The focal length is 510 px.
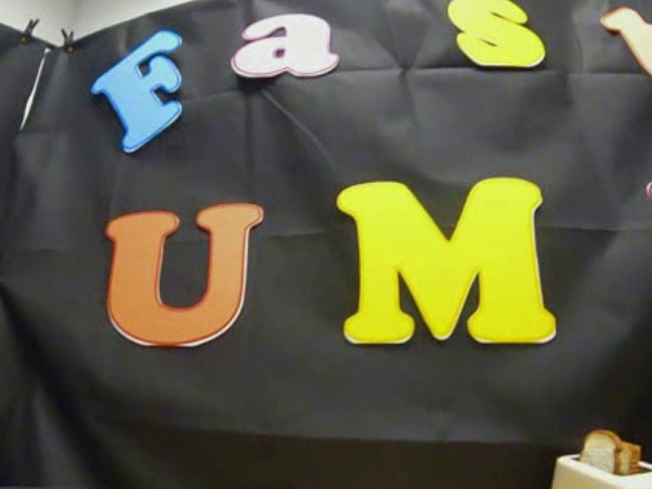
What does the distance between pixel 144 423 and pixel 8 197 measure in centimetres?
71.4

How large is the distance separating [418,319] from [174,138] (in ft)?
2.042

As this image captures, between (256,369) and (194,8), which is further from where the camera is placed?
(194,8)

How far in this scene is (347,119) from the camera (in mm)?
886

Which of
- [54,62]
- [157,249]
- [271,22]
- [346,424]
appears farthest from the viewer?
[54,62]

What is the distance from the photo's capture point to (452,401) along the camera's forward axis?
707mm

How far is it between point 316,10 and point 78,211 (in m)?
0.738

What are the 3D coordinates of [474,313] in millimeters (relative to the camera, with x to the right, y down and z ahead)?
(233, 106, 736)

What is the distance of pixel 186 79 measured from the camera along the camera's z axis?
1024 mm

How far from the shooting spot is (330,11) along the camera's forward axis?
988 mm

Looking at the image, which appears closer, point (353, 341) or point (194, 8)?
point (353, 341)

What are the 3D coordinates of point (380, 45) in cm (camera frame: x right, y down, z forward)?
(13.5, -45.8, 92.5)

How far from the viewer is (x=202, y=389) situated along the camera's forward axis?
77.3cm

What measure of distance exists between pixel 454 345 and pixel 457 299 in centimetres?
8.0

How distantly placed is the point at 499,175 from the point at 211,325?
1.879ft

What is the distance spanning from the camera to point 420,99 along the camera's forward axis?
863mm

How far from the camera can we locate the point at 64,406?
0.795 metres

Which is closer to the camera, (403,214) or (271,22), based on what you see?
(403,214)

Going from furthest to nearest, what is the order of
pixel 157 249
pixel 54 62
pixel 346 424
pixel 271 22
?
pixel 54 62 > pixel 271 22 > pixel 157 249 > pixel 346 424

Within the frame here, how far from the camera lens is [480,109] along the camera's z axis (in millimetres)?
830

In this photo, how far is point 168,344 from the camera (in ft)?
2.673

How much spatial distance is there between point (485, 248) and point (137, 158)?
0.710m

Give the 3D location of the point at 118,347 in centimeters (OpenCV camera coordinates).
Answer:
(-37.8, 20.8, 82.3)
